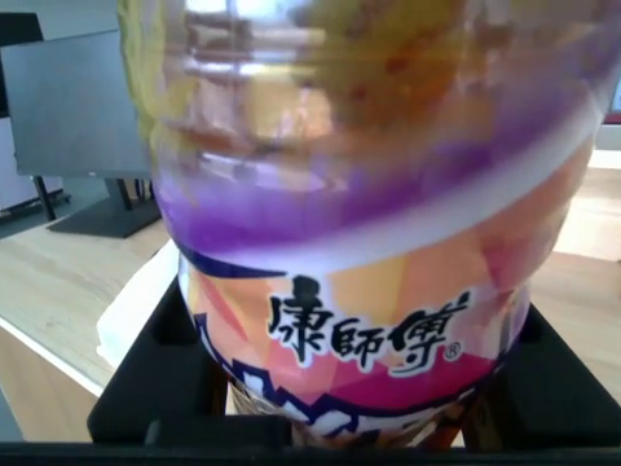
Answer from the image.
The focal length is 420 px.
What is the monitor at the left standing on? The monitor is standing on a light wooden desk.
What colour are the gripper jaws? Black.
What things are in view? A plastic bottle with a colourful label, black gripper jaws, a monitor, a white object and a wooden desk are in view.
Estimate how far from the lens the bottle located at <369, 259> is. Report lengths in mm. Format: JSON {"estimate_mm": 59}
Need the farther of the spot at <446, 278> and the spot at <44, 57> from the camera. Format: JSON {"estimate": "spot at <44, 57>"}
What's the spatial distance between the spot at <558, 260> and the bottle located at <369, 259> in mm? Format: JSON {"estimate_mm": 637}
